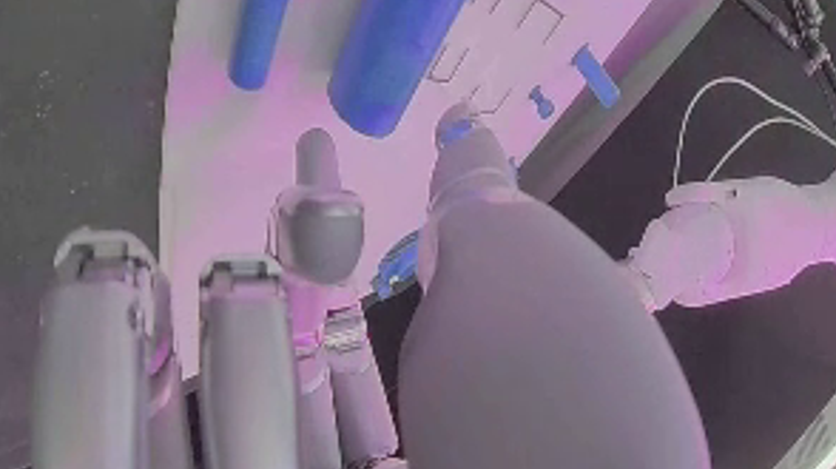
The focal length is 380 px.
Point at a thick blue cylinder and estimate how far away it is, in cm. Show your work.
Pixel: (393, 29)
Endpoints: (354, 16), (436, 56)
Span in the image = √((436 - 354)² + (56 - 16)²) = 91 px
Actual span ≈ 3.1 cm
Depth = focal length · actual span / span in the image = 380 · 3.1 / 91 = 12.9 cm
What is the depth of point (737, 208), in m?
0.353
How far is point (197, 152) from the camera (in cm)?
14.2
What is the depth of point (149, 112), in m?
0.117
